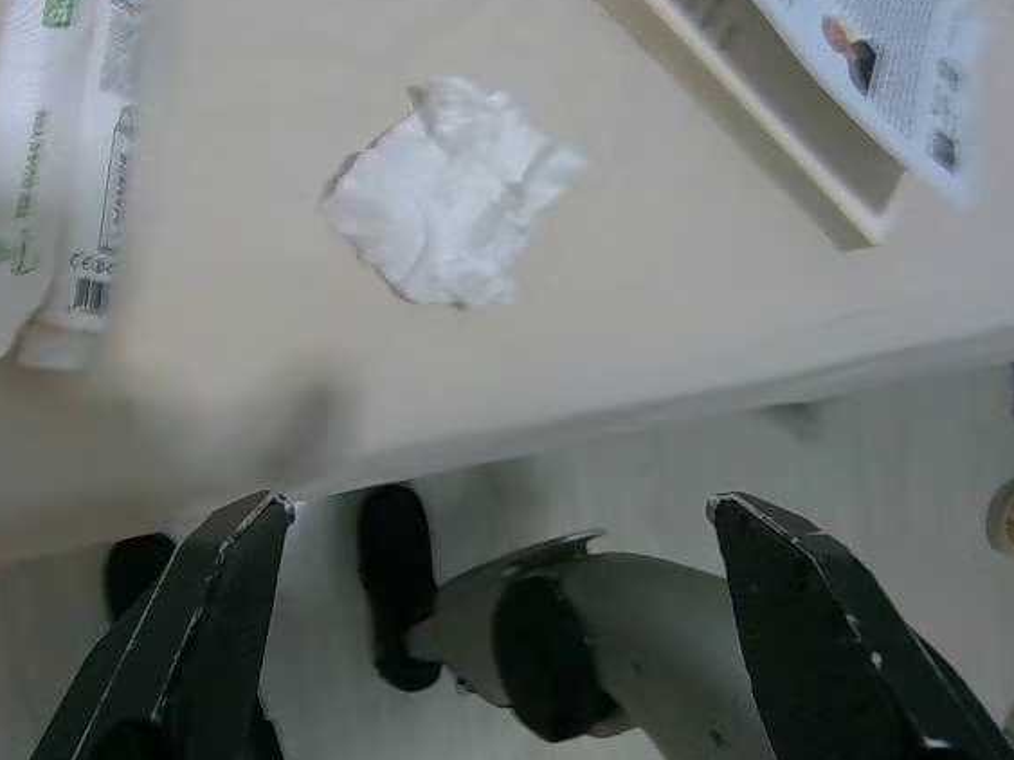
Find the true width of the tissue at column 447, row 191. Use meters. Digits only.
0.068
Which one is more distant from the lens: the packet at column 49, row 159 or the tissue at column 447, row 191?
tissue
